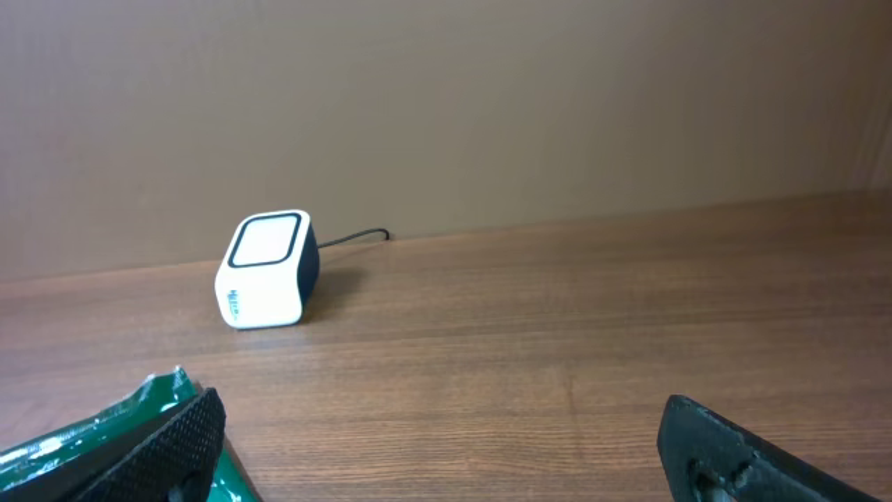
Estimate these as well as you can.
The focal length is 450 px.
Is the teal packet seen at column 38, row 455 positioned to the left or right of the gripper in this frame?
(A) right
(B) left
=> B
Question for the scene: gripper goes 8 centimetres ahead in its facing direction — is the teal packet seen at column 38, row 455 still beyond it?
(A) Yes
(B) No
=> A
In the eye-in-hand camera, how far vertically is the teal packet seen at column 38, row 455 from the gripper's approach line?
(A) 20.8 centimetres up
(B) 20.8 centimetres down
=> B
